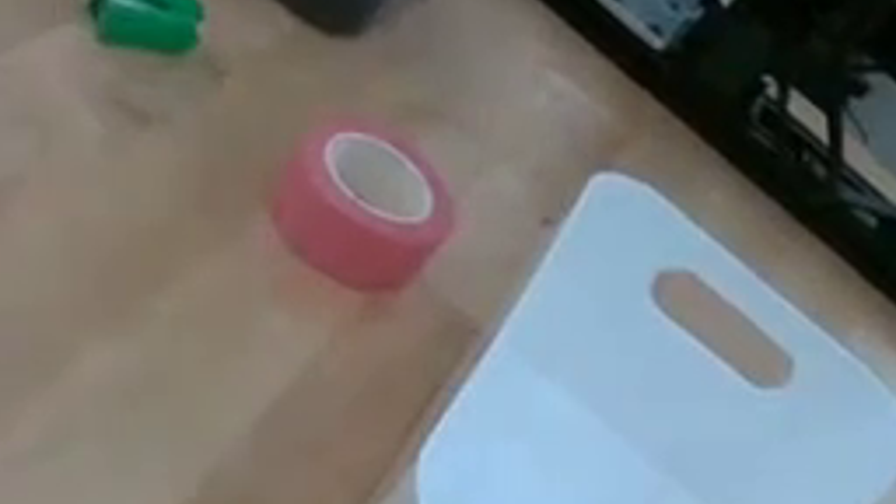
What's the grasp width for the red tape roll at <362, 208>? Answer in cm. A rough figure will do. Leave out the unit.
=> 6
